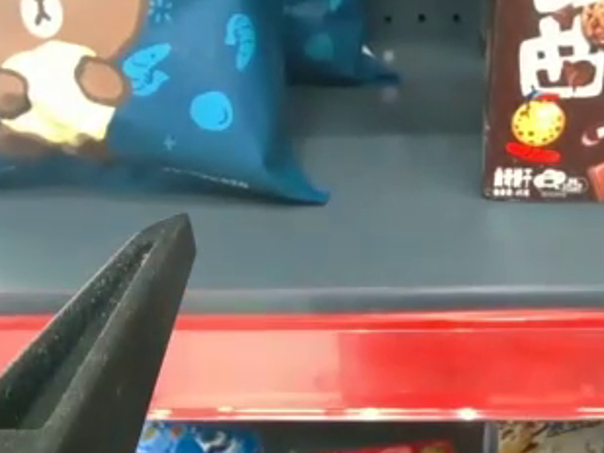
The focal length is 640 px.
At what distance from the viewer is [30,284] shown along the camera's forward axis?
30.0 centimetres

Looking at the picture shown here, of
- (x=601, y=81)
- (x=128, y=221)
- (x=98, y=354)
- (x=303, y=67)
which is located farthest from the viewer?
(x=303, y=67)

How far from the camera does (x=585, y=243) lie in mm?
266

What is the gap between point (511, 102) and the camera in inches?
10.62

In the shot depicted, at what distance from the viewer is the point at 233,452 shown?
592mm

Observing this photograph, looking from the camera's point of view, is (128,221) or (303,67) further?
(303,67)

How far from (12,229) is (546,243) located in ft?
0.84

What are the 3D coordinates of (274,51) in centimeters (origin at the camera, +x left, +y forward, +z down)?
(1.1, 31.7, -8.3)

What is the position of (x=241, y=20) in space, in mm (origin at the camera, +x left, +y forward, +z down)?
(25, 297, -91)

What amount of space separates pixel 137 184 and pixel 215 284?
0.09m

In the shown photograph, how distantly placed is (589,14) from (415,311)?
0.442ft

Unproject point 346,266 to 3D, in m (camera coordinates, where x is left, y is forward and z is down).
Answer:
(-0.020, 0.275, 0.017)

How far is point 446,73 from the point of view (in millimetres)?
427

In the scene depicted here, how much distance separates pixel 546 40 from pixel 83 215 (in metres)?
0.23

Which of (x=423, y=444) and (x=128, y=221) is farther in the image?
(x=423, y=444)

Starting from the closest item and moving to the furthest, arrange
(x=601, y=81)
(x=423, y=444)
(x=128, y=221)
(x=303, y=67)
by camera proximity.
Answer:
(x=601, y=81)
(x=128, y=221)
(x=303, y=67)
(x=423, y=444)

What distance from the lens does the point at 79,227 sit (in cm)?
32.9

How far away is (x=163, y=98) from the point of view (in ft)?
0.97

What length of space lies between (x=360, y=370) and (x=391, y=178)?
0.11 meters

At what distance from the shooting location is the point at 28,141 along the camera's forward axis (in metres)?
0.33

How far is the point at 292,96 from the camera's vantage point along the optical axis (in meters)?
0.42

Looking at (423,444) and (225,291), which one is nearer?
(225,291)
